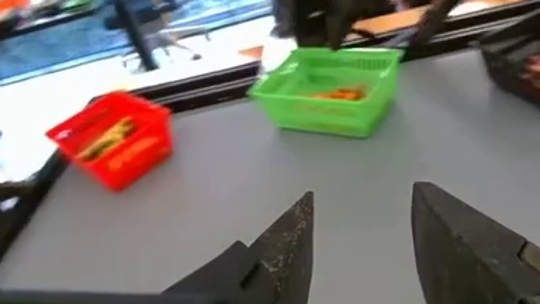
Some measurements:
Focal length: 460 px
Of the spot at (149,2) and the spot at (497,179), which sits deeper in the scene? the spot at (149,2)
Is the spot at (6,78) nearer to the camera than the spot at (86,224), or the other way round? the spot at (86,224)
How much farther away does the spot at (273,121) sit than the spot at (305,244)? 18.5 inches
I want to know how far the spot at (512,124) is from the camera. 17.4 inches
